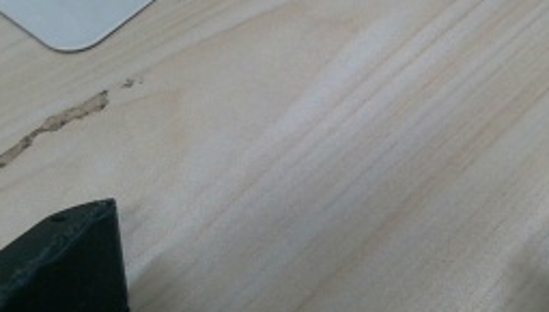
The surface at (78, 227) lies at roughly 0.073 meters from the camera.
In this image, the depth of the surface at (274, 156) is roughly 0.111 meters.
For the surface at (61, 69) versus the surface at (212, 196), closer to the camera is the surface at (212, 196).
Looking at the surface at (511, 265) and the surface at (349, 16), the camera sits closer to the surface at (511, 265).
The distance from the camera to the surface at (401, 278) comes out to 0.094 meters.
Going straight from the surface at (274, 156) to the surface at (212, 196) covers 0.018 meters.
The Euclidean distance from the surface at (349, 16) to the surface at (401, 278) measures 0.076 meters.
